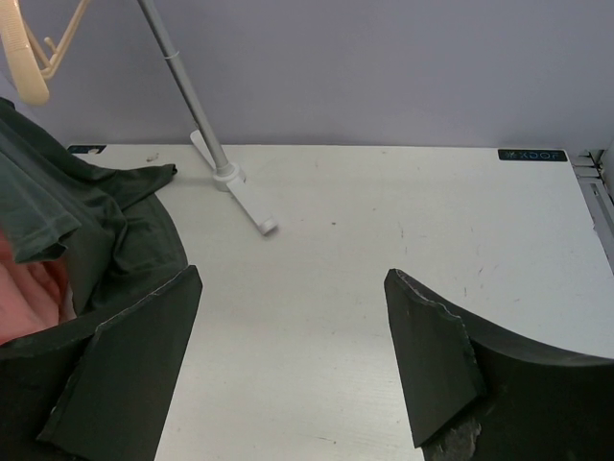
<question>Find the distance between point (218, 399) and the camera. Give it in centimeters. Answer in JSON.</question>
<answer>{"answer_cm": 45.9}</answer>
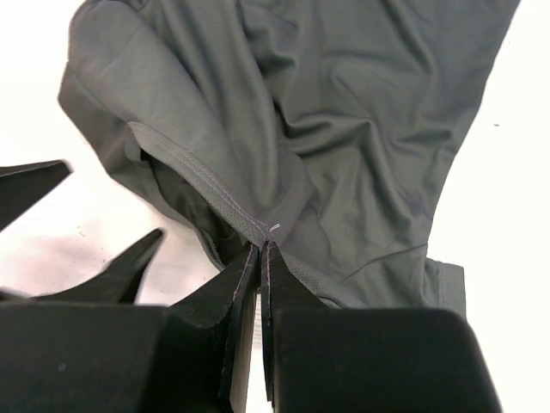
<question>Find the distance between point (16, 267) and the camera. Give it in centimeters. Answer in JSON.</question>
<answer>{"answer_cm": 31.3}</answer>
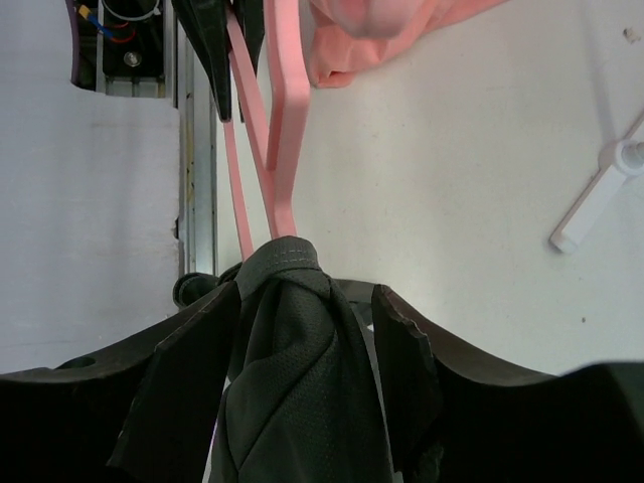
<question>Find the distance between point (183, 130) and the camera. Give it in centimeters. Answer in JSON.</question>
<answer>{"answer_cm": 48.1}</answer>
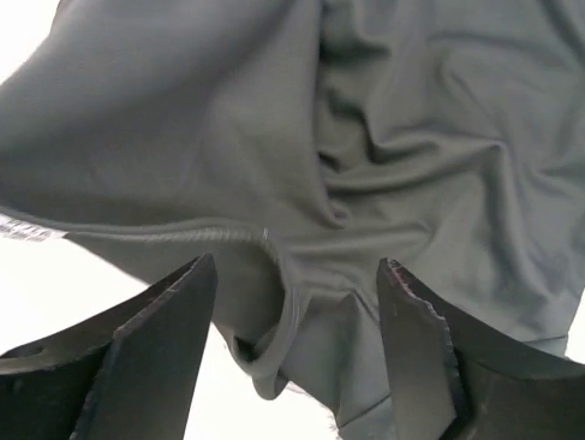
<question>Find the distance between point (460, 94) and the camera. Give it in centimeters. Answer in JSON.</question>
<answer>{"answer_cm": 27.0}</answer>
